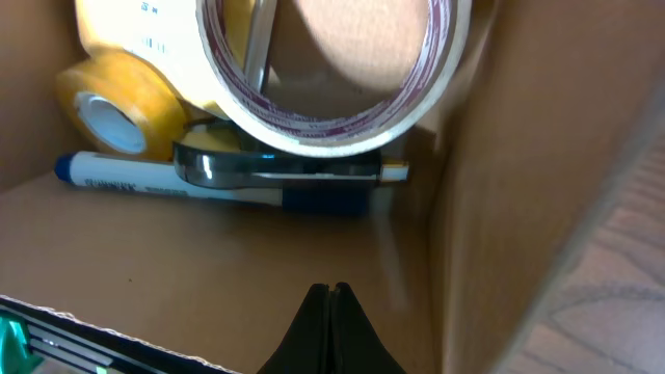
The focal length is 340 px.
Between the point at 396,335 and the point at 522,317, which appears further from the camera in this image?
the point at 396,335

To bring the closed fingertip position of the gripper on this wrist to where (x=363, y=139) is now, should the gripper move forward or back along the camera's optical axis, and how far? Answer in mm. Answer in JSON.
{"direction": "forward", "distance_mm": 22}

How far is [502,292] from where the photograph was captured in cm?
7.2

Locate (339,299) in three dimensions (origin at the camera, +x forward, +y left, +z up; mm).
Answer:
(83, -2, -28)

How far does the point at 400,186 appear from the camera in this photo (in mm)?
155

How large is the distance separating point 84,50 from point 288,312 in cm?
15.2

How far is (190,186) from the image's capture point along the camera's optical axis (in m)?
0.152

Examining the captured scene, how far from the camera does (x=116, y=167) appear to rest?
0.502 feet

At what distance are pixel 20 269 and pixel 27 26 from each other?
3.97 inches

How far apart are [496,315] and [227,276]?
0.293 feet

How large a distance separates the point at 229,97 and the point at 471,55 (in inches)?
3.49

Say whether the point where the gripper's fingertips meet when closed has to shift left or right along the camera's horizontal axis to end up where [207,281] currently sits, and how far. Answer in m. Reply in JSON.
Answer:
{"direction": "left", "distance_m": 0.043}

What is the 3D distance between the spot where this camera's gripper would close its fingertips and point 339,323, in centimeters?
2.4

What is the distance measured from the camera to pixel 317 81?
14.5cm

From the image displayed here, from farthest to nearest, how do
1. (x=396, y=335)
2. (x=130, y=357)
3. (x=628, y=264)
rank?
(x=130, y=357), (x=628, y=264), (x=396, y=335)

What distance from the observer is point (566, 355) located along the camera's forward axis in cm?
18.7

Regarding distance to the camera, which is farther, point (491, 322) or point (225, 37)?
point (225, 37)

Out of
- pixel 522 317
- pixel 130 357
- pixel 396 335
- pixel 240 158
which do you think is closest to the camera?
pixel 522 317

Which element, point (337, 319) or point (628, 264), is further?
point (628, 264)

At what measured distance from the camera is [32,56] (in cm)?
14.6

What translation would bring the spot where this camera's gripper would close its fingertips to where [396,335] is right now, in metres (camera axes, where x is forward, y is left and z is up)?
(0.014, -0.022, -0.013)

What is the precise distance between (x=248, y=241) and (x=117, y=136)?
0.283ft

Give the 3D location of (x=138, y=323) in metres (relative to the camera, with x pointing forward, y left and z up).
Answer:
(0.104, 0.059, -0.043)

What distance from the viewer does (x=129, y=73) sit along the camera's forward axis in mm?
146

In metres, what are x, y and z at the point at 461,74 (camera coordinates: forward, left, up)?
(0.128, -0.050, 0.042)

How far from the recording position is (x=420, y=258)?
0.466ft

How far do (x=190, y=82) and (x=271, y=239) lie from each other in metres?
0.076
